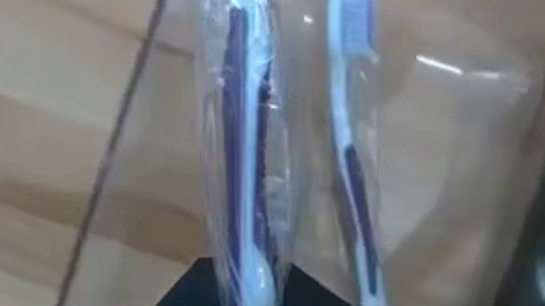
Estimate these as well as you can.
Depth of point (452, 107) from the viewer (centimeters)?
26.6
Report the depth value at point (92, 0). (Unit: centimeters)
24.2
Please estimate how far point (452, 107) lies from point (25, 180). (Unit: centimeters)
18.1
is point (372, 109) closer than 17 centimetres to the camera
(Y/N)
N
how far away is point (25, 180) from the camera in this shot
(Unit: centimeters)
24.1
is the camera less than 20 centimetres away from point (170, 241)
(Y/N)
N
